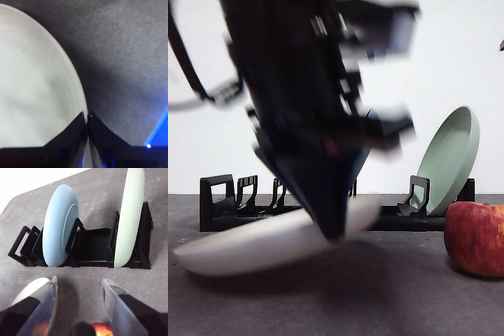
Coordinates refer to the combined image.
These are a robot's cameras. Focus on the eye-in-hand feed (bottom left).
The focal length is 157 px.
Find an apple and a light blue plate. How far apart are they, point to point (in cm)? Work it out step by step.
Apple: pixel (100, 328), depth: about 25.6 cm
Light blue plate: pixel (60, 225), depth: about 31.6 cm
Difference across the image: about 19.1 cm
Depth difference = 31.6 - 25.6 = 6.0 cm
Total distance = sqrt(difference across the image^2 + depth difference^2) = sqrt(19.1^2 + 6.0^2) = 20.0 cm
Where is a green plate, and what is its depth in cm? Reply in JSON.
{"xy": [128, 213], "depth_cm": 21.8}
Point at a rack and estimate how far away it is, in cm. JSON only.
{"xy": [95, 243], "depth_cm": 44.5}
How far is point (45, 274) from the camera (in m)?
0.482
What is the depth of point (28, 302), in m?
0.088
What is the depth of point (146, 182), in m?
0.484
